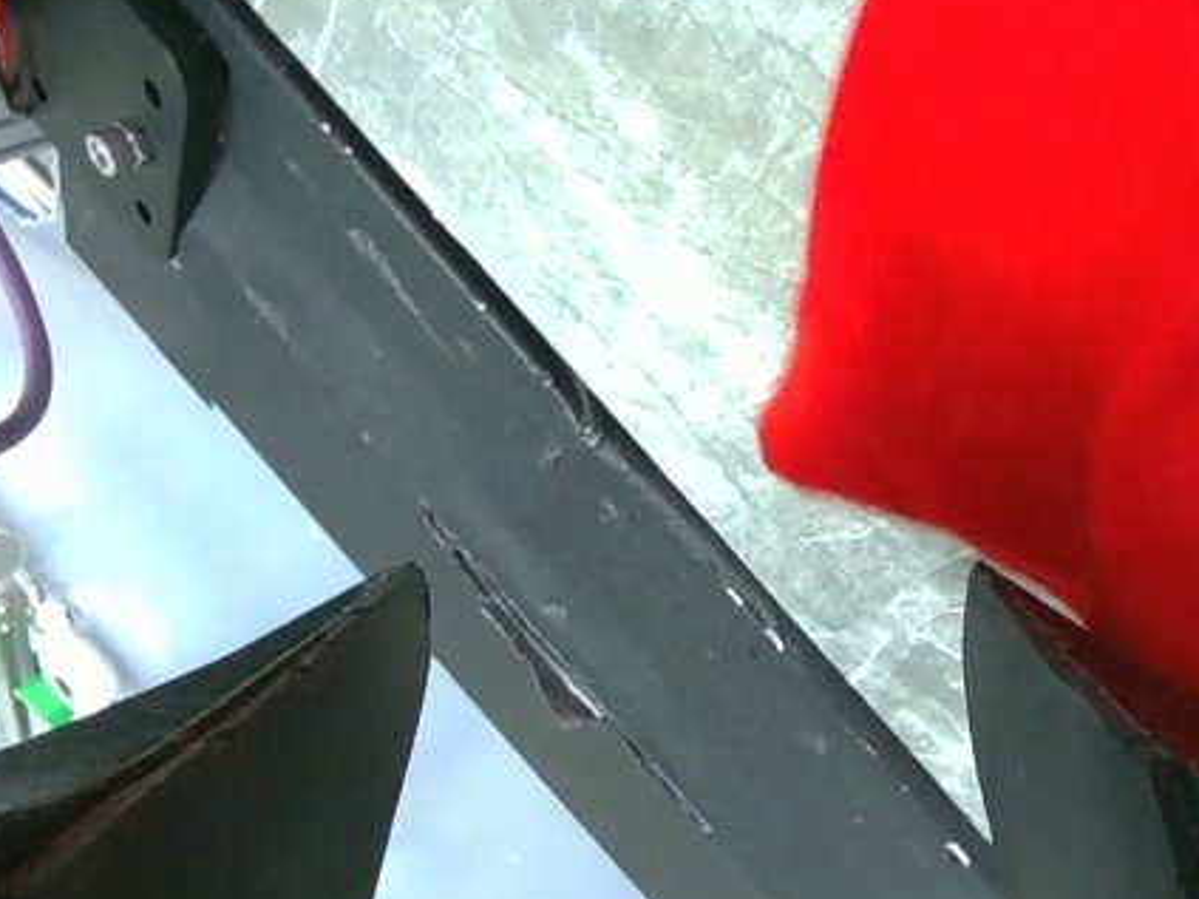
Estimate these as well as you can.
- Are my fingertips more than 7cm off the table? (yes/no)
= no
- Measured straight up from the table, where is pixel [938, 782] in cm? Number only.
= 0.0
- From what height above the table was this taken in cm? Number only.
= 12.4
